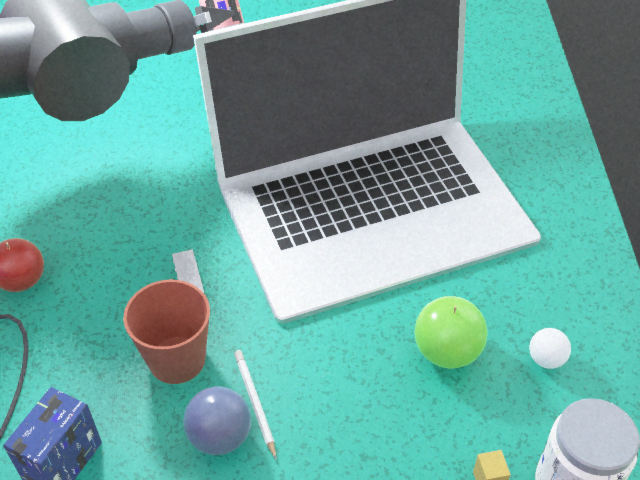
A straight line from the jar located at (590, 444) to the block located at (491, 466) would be 103 millimeters long.
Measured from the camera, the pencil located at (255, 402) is 940 millimeters away.
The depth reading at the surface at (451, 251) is 1068 millimeters.
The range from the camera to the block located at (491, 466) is 861 millimeters.
